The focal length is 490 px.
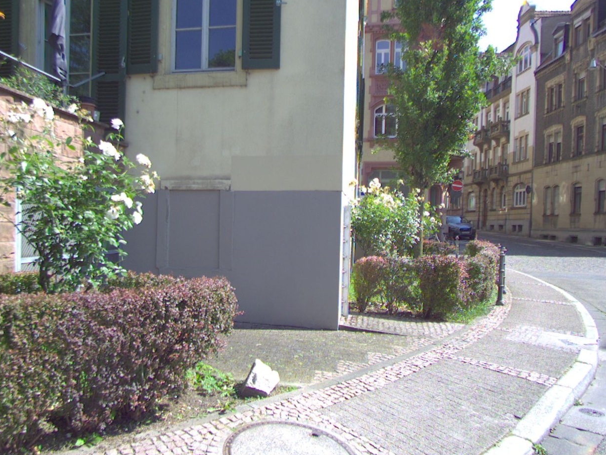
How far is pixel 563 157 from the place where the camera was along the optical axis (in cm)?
3462

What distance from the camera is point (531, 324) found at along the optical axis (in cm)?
729

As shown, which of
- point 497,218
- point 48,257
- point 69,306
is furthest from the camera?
point 497,218

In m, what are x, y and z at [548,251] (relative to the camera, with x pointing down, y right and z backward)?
(1.12, 11.71, -25.24)

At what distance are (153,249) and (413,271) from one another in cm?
374

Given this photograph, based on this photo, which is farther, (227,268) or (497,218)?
(497,218)

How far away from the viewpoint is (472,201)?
5071 cm

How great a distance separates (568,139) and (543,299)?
2836 cm

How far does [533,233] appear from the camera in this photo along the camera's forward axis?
38070mm

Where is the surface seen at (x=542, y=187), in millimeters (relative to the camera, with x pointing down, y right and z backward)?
(-2704, 16799, -37061)

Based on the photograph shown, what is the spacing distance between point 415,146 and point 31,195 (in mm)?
9960

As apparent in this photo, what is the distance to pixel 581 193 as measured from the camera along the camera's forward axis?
33087 millimetres

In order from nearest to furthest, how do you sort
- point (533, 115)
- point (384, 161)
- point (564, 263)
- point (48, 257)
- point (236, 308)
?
1. point (48, 257)
2. point (236, 308)
3. point (564, 263)
4. point (384, 161)
5. point (533, 115)

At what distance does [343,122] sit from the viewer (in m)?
6.32

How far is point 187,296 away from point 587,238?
3123 centimetres

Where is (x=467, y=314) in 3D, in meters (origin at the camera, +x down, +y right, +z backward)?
(1.26, 2.43, -7.66)

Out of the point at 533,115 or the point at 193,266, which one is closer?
the point at 193,266

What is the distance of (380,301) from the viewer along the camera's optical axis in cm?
822

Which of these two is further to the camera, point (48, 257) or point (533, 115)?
point (533, 115)

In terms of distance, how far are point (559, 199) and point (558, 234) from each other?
221 centimetres

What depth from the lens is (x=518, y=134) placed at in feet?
134

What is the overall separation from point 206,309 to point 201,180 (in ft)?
5.47

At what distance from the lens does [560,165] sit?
35.0 meters
